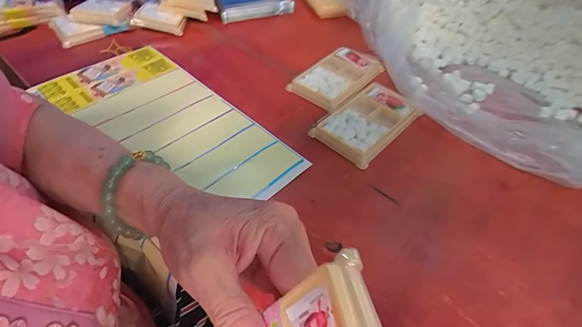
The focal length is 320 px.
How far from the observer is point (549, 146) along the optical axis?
0.341 m

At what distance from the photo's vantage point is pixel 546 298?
0.264 m

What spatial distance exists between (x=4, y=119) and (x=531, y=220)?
0.456m

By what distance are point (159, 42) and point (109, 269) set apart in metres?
0.373

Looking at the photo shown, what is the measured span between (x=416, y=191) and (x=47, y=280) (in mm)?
321

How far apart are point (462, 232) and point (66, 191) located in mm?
345

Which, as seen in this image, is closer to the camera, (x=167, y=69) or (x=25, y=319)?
(x=25, y=319)

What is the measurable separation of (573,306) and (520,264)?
0.146 feet

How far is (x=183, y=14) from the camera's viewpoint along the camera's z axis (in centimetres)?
53.0

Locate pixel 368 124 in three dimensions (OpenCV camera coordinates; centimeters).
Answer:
(9.2, -4.7, 38.1)

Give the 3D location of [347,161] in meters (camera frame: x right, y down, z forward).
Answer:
(0.064, -0.002, 0.358)

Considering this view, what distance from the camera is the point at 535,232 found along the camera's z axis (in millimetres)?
301

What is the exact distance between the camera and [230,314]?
0.146 meters

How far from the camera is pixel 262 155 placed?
16.86 inches

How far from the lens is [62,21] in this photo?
495mm

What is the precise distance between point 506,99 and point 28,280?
1.803 ft

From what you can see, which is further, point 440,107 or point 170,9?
point 170,9

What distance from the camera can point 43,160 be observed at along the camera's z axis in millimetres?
248

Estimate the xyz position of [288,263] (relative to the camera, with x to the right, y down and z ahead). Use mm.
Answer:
(-1, 50, 160)

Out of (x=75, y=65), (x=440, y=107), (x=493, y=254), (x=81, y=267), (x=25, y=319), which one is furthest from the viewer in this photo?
(x=75, y=65)

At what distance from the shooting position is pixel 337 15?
0.576m

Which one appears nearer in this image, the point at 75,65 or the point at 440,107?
the point at 440,107

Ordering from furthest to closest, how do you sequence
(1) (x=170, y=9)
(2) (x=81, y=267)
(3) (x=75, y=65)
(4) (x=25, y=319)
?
(1) (x=170, y=9)
(3) (x=75, y=65)
(2) (x=81, y=267)
(4) (x=25, y=319)
